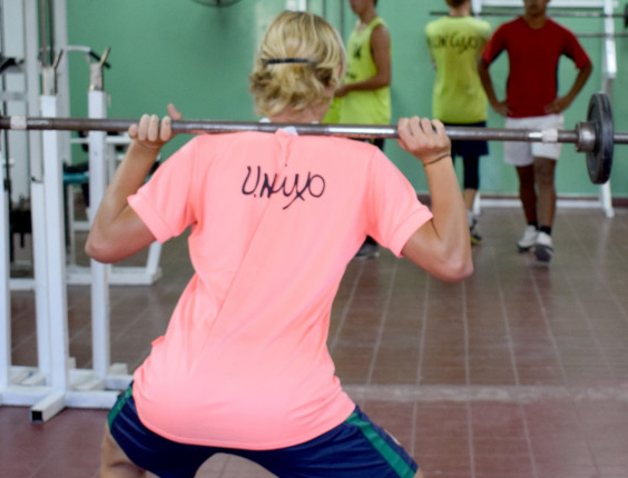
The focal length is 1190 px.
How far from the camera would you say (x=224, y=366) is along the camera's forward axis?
7.03 ft

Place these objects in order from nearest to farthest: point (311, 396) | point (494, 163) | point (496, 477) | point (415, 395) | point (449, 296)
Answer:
1. point (311, 396)
2. point (496, 477)
3. point (415, 395)
4. point (449, 296)
5. point (494, 163)

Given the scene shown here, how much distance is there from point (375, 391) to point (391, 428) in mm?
464

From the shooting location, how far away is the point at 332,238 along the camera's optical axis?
2.18 metres

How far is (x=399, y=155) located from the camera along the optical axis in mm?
9870

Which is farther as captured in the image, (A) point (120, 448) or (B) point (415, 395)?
(B) point (415, 395)

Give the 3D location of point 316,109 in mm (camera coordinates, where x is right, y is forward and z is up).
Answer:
(6, 2391, 259)

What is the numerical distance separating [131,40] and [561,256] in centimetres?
415

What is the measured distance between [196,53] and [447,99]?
271 cm

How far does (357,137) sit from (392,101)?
24.3 feet

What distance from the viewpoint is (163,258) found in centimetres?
788

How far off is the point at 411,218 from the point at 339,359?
309 cm

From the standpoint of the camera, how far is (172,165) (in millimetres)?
2246

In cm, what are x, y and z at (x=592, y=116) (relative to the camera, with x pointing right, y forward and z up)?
(64, 272, 28)

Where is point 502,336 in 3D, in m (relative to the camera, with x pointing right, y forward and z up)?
(0.89, 5.59, -0.46)

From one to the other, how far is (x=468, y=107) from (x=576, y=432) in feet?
13.2

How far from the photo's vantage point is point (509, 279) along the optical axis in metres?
6.93

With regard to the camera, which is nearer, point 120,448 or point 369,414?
point 120,448

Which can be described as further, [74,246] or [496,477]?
[74,246]

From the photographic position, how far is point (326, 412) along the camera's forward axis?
85.5 inches

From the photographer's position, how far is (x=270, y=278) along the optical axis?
2158 millimetres

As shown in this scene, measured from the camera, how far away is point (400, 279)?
6.97 meters

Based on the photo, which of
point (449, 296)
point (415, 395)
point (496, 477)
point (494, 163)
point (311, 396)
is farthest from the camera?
point (494, 163)
